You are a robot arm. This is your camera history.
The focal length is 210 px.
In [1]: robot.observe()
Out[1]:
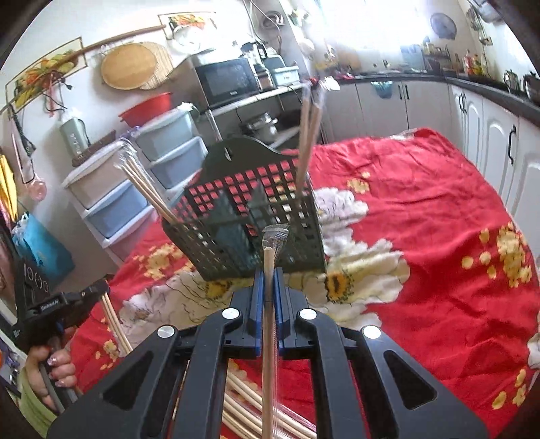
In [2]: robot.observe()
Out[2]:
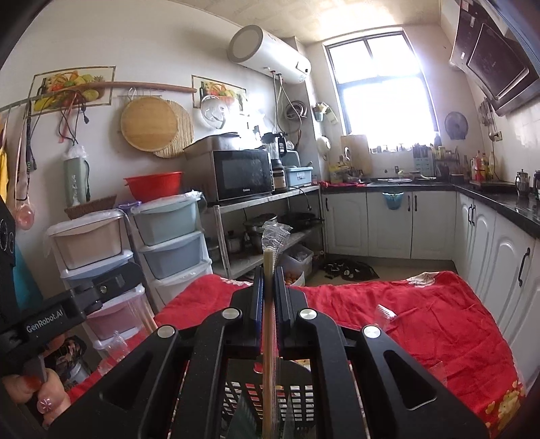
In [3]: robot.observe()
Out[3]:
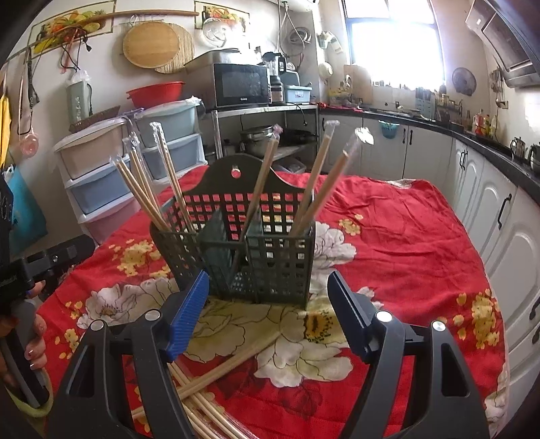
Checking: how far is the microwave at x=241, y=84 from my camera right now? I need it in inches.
~38.5 inches
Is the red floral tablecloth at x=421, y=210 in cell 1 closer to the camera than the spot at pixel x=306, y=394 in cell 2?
Nope
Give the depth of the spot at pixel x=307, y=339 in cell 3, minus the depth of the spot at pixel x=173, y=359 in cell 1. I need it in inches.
5.5 inches
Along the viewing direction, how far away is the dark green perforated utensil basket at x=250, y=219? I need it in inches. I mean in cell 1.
~8.0 inches
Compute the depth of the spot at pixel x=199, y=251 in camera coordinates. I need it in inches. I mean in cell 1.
~9.7 inches
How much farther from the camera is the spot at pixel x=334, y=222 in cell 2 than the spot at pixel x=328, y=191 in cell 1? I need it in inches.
59.9 inches
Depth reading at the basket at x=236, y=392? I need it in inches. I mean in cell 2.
~6.6 inches
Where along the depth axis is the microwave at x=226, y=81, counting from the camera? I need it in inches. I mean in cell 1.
~37.8 inches
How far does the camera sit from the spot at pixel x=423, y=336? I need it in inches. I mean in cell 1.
~5.0 inches
